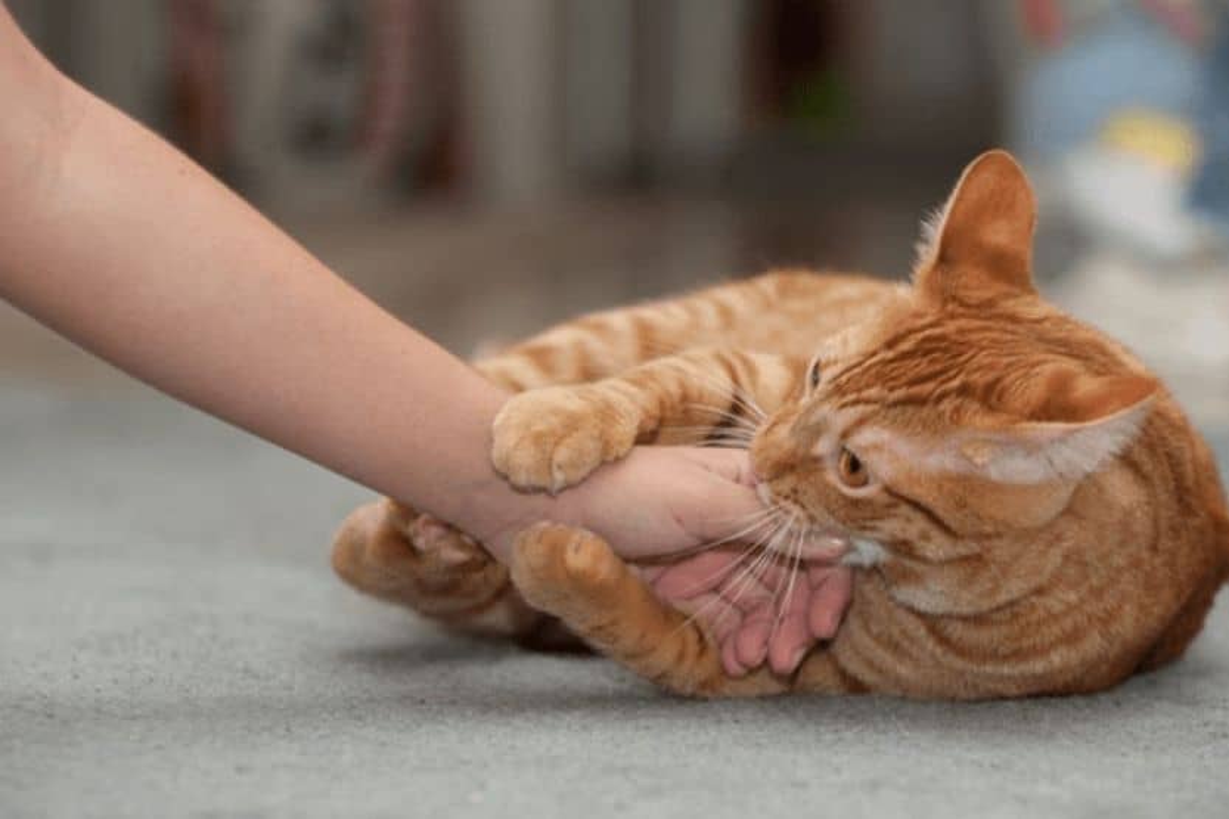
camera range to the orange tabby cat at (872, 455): 117 cm.
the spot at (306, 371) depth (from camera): 112 cm.
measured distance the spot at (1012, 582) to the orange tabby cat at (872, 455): 7 cm.
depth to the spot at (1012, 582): 117 cm.
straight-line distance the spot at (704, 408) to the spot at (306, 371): 21 cm.
